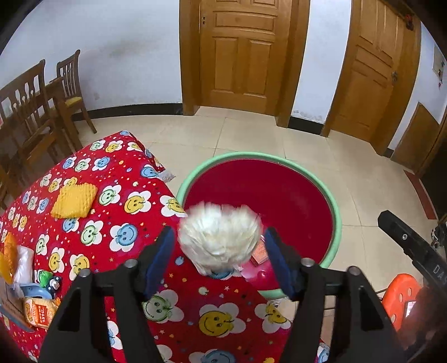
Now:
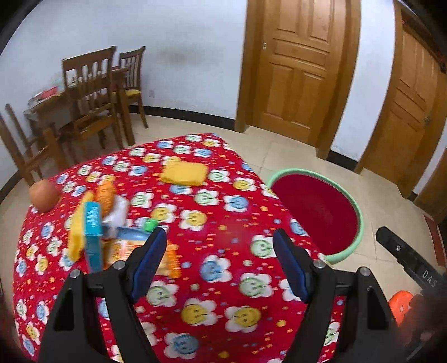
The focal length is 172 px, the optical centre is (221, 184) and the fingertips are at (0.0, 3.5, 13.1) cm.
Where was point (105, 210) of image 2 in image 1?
[11, 268]
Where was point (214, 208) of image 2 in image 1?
[96, 249]
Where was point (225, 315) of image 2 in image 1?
out of view
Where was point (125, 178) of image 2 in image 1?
[33, 218]
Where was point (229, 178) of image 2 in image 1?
[119, 196]
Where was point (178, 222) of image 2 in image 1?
[66, 271]
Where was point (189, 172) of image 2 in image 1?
[75, 200]
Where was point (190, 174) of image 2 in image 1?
[76, 202]
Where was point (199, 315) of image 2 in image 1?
out of view
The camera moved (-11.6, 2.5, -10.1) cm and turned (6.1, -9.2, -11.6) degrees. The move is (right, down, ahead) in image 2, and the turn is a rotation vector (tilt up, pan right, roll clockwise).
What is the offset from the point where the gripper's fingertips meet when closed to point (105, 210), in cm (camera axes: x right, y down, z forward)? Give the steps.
In image 1: (11, 268)
Lens distortion: too large to triangulate
Depth ≈ 19.2 cm
Right of the camera ≈ -15.7 cm
Down from the camera ≈ 3.4 cm
Offset = (right, down, depth) - fingertips = (-15.7, 3.4, 19.2) - (0.0, 3.5, 13.1) = (-15.7, -0.1, 6.1) cm
Between the fingers? no
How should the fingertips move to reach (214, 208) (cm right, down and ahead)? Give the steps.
In image 1: (96, 249)
Lens distortion: too large to triangulate
Depth ≈ 26.0 cm
Right of the camera = (x - centre x) * depth / focal length = (214 - 221) * 26.0 / 172 = -1.1 cm
Down from the camera = (y - centre y) * depth / focal length = (208 - 184) * 26.0 / 172 = 3.6 cm
Offset = (right, down, depth) - fingertips = (-1.1, 3.6, 26.0) - (0.0, 3.5, 13.1) = (-1.1, 0.1, 12.9) cm
Between the fingers? no
